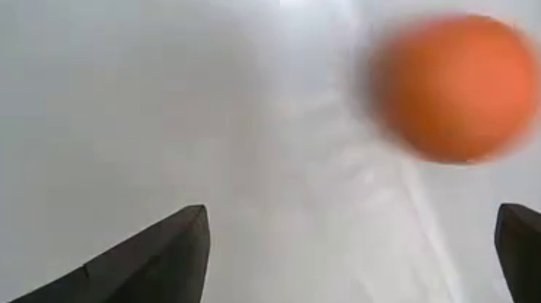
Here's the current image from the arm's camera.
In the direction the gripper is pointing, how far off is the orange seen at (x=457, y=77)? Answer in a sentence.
Counting only the direction the gripper points, the orange seen at (x=457, y=77) is ahead of the jaw tips by 11.3 centimetres.

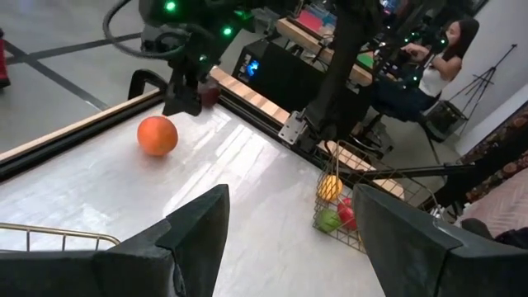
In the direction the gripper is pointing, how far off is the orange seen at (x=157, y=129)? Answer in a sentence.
Counting only the direction the gripper points, the orange seen at (x=157, y=129) is ahead of the jaw tips by 37.5 centimetres.

